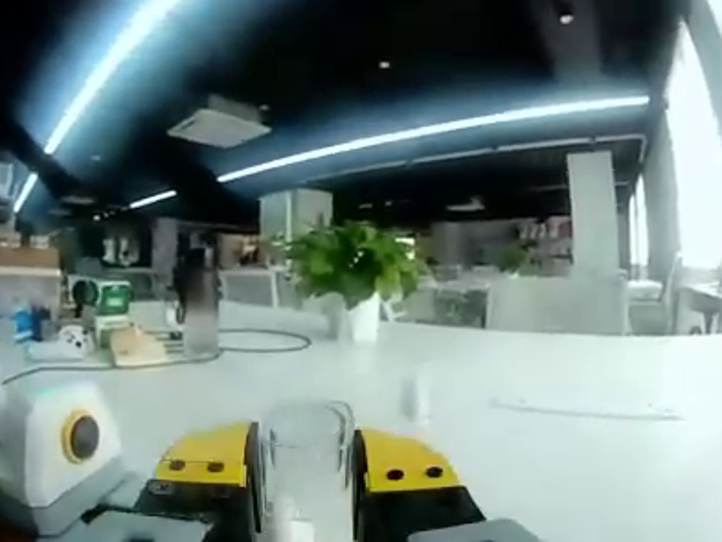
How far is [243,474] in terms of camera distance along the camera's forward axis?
0.08 meters

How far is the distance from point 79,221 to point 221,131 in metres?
2.79

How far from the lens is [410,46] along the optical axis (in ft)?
8.87

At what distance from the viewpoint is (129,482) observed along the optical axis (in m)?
0.17

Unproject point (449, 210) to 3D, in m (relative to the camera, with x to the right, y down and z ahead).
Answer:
(1.295, -0.865, 5.545)

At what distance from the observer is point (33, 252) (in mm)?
896

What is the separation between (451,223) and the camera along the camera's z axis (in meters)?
5.54

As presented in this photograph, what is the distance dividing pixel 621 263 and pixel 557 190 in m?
1.47

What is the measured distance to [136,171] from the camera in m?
4.85

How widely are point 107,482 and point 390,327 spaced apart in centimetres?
114.7

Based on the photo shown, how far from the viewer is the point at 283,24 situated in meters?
2.43

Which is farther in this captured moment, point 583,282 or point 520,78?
point 520,78

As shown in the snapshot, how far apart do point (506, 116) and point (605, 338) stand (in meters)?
3.27

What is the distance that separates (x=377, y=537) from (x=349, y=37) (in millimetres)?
3136

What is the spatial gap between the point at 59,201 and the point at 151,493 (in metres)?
6.33

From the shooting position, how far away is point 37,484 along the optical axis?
10.1 centimetres

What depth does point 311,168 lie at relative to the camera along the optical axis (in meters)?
5.21

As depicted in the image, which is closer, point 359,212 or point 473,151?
point 473,151

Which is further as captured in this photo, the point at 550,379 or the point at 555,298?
the point at 555,298

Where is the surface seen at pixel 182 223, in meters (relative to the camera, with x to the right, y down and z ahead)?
(-2.564, -0.671, 5.191)

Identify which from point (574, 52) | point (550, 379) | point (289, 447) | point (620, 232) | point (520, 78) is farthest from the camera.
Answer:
point (620, 232)

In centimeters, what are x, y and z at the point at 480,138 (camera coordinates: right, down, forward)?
(152.3, -161.6, 452.1)

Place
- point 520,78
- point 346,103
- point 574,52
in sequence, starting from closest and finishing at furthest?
point 574,52
point 520,78
point 346,103
